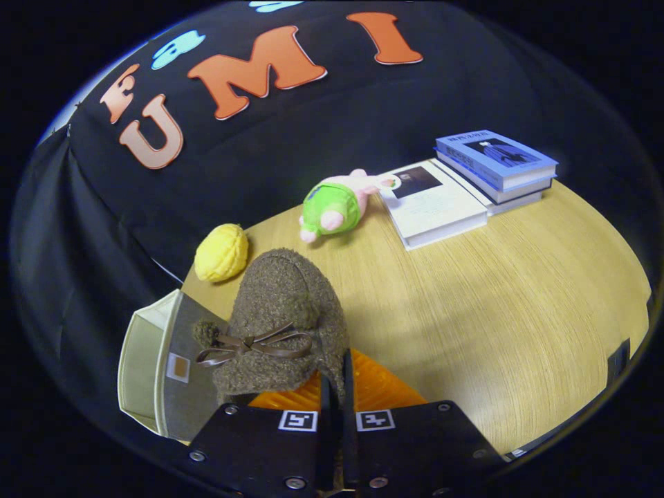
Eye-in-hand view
The picture puts the white book at pixel 436,204 at a depth of 38.8 cm.
Comparing the wooden table at pixel 512,311 with the yellow ribbed toy at pixel 222,252, the object at greater depth is the yellow ribbed toy.
The segment joining the wooden table at pixel 512,311 and the white book at pixel 436,204 has a length of 25.9 cm.
In camera coordinates, the surface at 397,93 has a depth of 49.7 cm.
The estimated depth of the surface at 292,193 from the camera is 75.3 cm.
Straight-line distance, the yellow ribbed toy at pixel 222,252 to the surface at 183,123: 53.9 cm.
Seen from the camera, of the surface at 372,96 and the surface at 395,185 the further one is the surface at 372,96.
